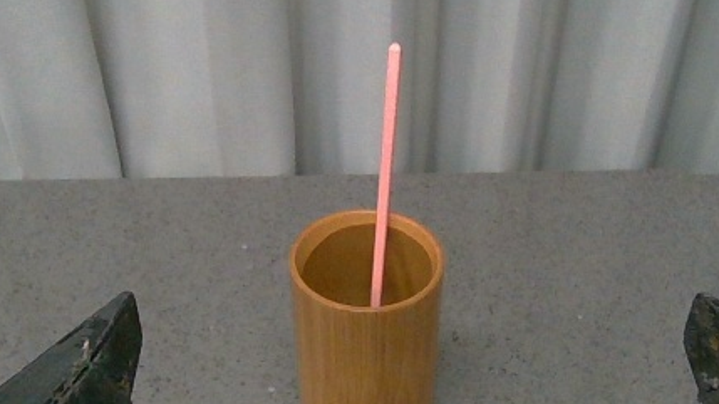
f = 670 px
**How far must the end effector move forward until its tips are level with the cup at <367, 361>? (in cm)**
15.9 cm from the fingertips.

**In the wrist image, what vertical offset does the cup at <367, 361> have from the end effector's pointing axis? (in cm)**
Roughly 18.0 cm down.

